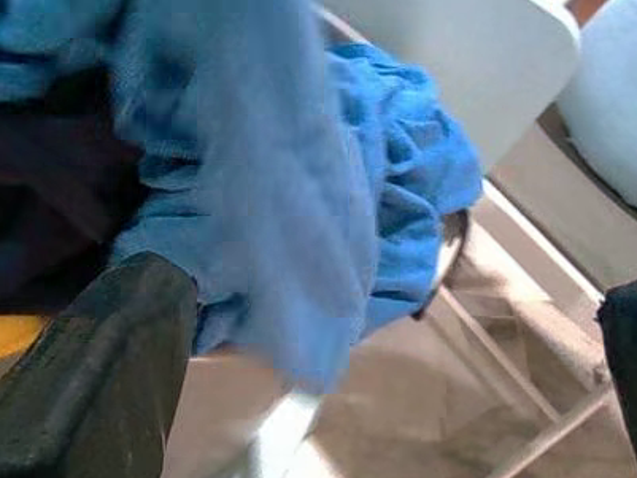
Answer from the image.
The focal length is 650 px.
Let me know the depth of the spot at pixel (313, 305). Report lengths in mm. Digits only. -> 252
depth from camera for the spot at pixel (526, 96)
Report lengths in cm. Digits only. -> 52.2
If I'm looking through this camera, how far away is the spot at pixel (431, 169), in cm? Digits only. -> 36.8
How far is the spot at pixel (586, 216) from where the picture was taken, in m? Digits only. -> 0.737
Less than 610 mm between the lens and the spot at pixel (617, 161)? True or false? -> false
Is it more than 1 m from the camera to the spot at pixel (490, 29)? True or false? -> false
